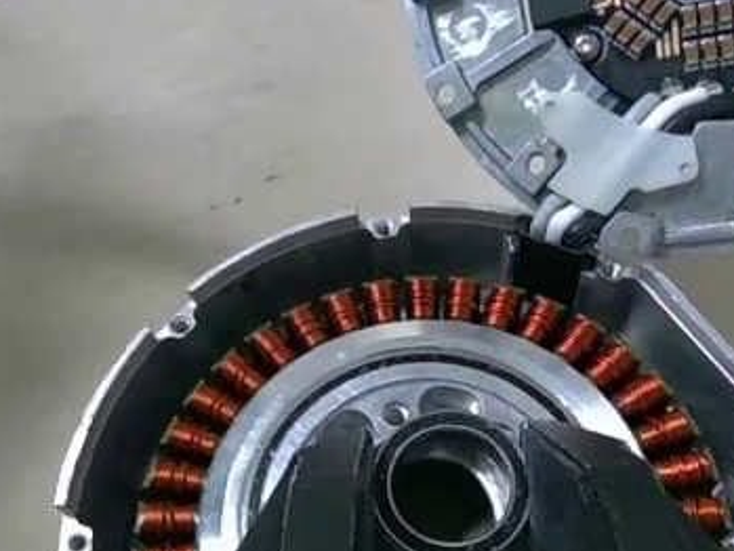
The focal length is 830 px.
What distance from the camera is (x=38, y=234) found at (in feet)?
0.555

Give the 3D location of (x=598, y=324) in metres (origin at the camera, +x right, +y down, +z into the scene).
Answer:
(0.033, 0.007, 0.117)

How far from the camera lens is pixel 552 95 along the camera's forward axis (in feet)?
0.374

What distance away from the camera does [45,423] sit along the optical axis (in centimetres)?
14.2

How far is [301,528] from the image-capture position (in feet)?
0.240

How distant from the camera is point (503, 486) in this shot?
102mm

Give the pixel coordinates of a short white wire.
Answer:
(650,120)

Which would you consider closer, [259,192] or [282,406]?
[282,406]

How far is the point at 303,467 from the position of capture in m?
0.085

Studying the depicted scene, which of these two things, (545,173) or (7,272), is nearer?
(545,173)

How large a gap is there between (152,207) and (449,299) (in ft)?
0.252

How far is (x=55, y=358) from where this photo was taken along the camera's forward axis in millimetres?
151

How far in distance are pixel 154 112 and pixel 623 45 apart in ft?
0.356

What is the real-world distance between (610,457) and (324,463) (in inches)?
1.17

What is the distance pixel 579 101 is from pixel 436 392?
0.043 meters

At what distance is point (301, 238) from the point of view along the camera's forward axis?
0.122 m

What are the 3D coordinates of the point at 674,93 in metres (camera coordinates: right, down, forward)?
(0.041, -0.024, 0.112)
